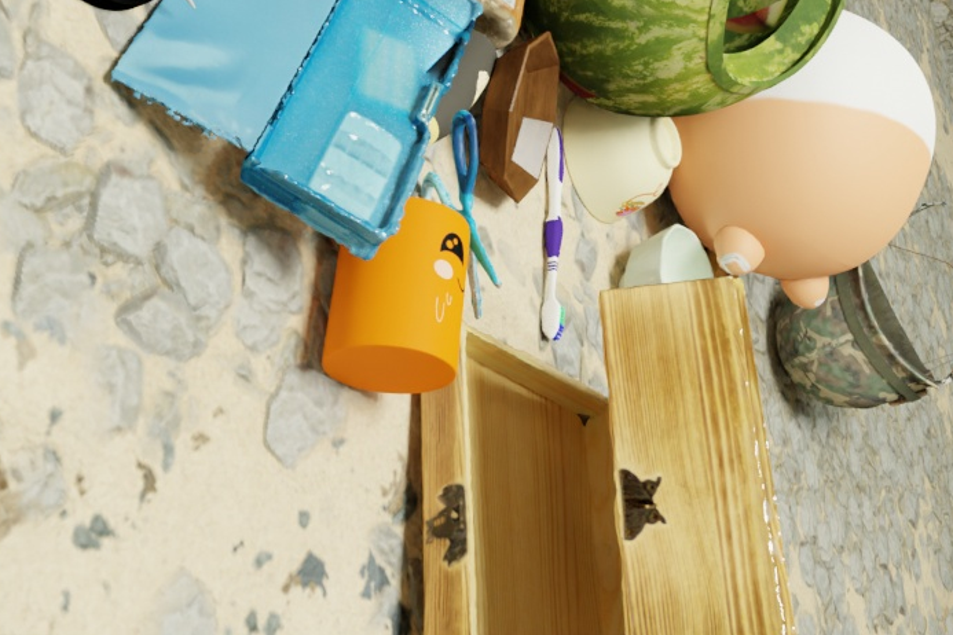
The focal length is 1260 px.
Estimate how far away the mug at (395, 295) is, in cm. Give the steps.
Edges: (413, 196), (413, 394)
Physical size across the view ≈ 12.1 cm
Apparent size = 394 - 196 = 198 px
Depth = focal length · physical size / apparent size = 1260 · 12.1 / 198 = 77.0 cm
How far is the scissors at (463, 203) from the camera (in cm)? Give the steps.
Edges: (452, 120), (481, 317)
Physical size across the view ≈ 12.8 cm
Apparent size = √((481 - 452)² + (317 - 120)²) = 199 px
Depth = focal length · physical size / apparent size = 1260 · 12.8 / 199 = 81.0 cm
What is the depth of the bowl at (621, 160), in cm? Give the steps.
Edges: (605, 109), (605, 223)
Physical size across the view ≈ 10.0 cm
Apparent size = 223 - 109 = 114 px
Depth = focal length · physical size / apparent size = 1260 · 10.0 / 114 = 110.5 cm
